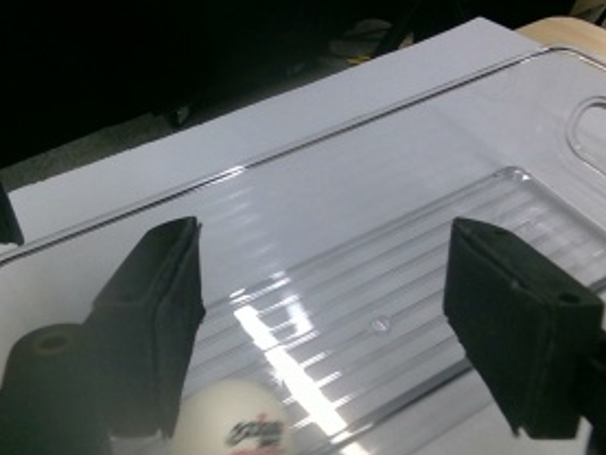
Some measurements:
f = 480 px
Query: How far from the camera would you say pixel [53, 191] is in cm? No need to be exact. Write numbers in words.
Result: Twenty-eight centimetres.
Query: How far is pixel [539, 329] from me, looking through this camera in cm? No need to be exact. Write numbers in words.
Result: Seven centimetres.
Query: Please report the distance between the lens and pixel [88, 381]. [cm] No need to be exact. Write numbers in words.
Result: Six centimetres.
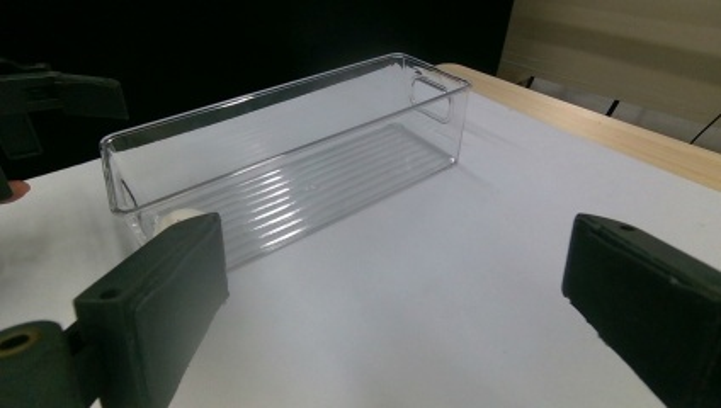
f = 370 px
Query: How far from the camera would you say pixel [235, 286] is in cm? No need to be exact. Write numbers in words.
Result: Twenty-four centimetres.
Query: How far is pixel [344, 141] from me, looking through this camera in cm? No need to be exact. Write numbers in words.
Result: Twenty-four centimetres.
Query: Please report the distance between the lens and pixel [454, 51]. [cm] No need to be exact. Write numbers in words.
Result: One hundred thirteen centimetres.
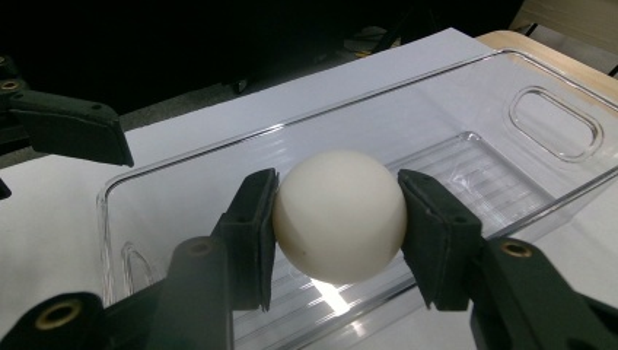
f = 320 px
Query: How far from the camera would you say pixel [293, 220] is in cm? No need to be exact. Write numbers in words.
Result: Seven centimetres.
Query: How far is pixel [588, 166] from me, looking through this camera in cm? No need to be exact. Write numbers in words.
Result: Nineteen centimetres.
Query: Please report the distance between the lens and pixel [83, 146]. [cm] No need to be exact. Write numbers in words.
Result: Twelve centimetres.
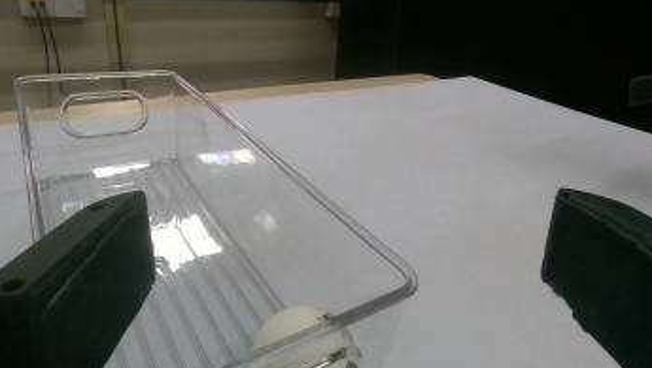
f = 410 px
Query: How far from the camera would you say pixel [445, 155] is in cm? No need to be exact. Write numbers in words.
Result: Forty-one centimetres.
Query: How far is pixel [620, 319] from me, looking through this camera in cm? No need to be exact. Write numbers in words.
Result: Seven centimetres.
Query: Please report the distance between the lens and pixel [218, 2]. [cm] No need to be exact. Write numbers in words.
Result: One hundred fifty-two centimetres.
